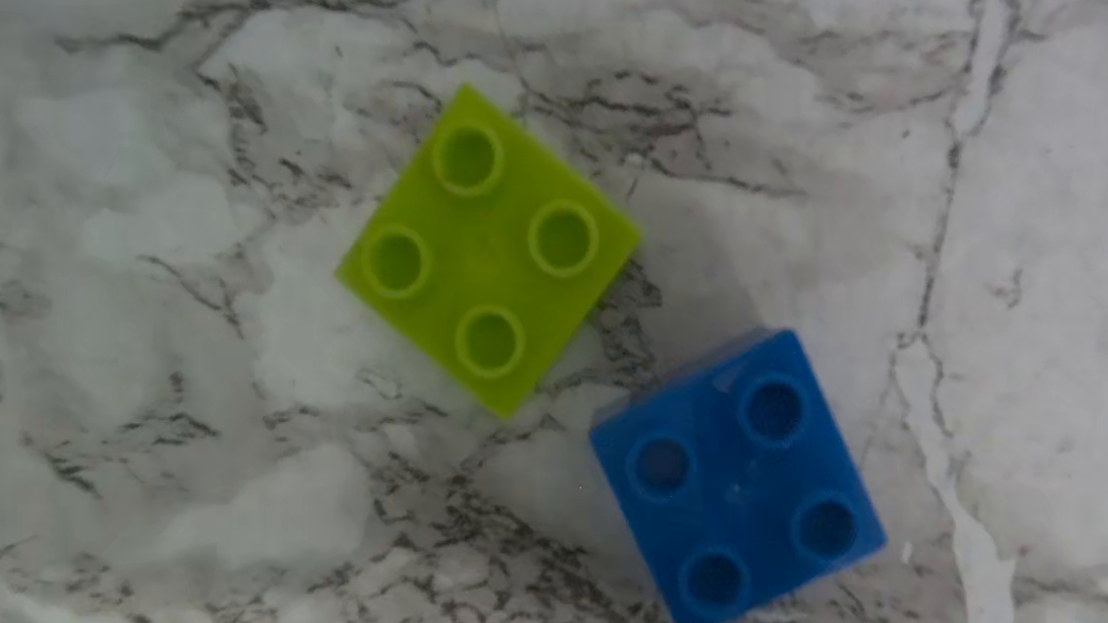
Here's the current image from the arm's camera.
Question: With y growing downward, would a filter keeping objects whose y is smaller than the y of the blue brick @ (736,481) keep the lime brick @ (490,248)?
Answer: yes

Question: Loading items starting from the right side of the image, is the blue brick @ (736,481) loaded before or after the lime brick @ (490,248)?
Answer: before

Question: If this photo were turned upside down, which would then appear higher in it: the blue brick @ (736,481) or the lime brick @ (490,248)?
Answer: the blue brick

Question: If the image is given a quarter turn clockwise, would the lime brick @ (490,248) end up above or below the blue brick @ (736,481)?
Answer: above

